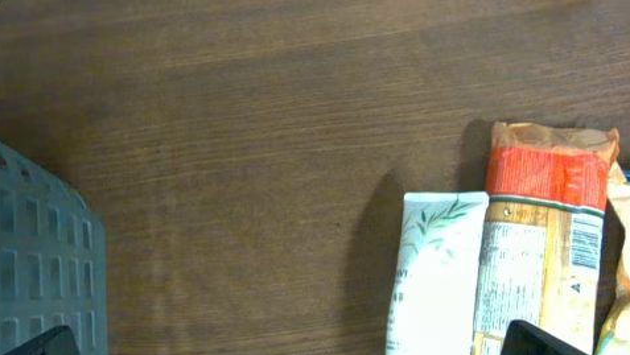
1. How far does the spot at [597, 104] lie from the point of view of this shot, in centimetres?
Somewhere near 37.2 centimetres.
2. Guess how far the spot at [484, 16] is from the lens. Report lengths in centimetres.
Approximately 40.1 centimetres.
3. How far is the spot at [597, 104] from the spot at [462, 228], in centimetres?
Best guess: 17.9 centimetres.
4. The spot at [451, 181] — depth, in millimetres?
The spot at [451, 181] sits about 363 millimetres away.
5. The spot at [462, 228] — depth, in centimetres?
Estimated at 30.4 centimetres.
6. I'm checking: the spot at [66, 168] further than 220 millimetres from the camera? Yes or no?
yes
